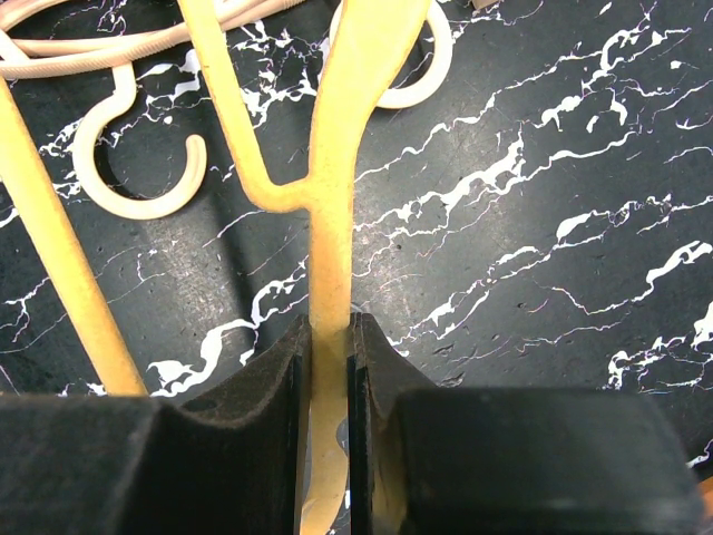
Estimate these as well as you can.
Operator: Where along the depth axis is the spot at pixel column 86, row 78, counting from the camera? A rough figure will do.
Robot: Around 23 centimetres
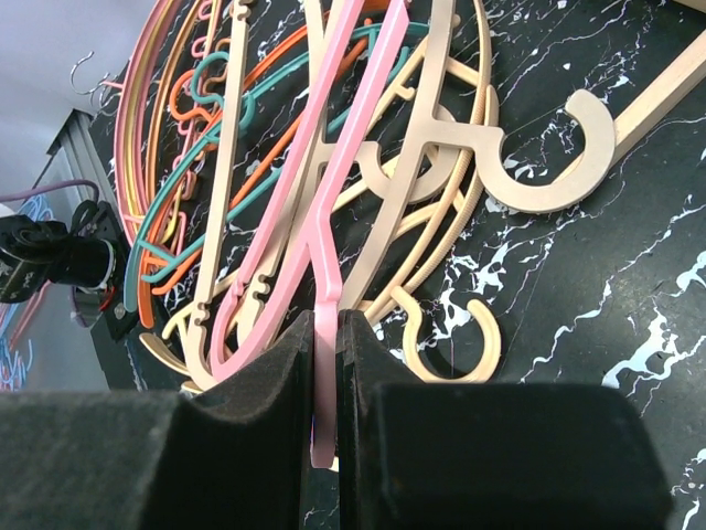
Operator: Where along the depth axis is the spot at pixel column 368, row 373, counting from the camera? A rough figure will do.
Robot: Around 9 centimetres
